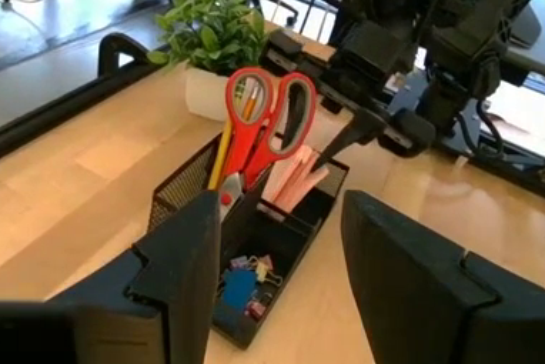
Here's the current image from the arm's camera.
Input: How far ahead, along the approach direction, is the pencil located at (223, 157) from the gripper fingers?
Output: About 0.247 meters.
Input: Do we move right or left to line up with the pencil located at (223, 157)?
Output: Should be left.
